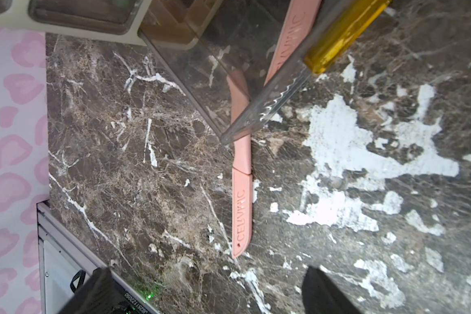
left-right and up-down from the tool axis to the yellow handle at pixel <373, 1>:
3.2in to the right and 3.2in up.
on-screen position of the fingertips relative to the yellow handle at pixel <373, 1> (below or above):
Below.
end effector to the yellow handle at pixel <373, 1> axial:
3.3in.
